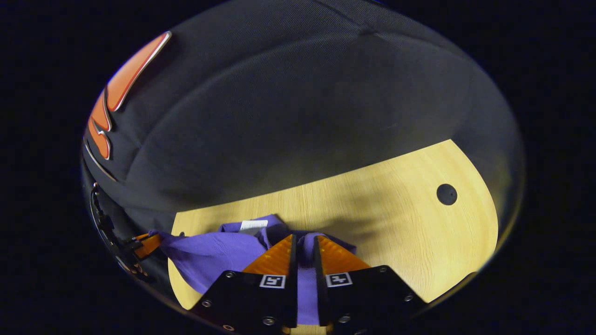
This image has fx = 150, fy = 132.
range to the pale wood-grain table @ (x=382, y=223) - 22.8cm
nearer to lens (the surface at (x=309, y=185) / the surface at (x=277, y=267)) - the surface at (x=277, y=267)
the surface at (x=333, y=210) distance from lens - 28.7cm
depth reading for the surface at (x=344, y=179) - 32.4cm
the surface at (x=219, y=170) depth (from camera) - 26.0cm
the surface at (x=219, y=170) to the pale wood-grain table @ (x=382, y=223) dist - 32.7cm
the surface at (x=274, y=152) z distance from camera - 24.2cm
